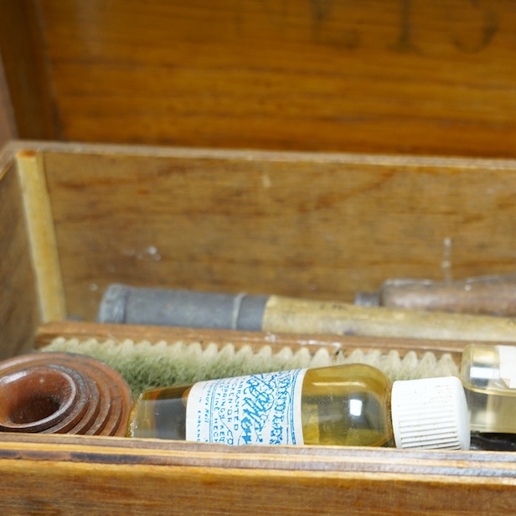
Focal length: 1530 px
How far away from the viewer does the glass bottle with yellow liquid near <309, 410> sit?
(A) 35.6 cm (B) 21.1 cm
A
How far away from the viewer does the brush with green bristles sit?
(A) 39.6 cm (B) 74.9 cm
A
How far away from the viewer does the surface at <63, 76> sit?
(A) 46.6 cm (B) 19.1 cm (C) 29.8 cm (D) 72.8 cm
A
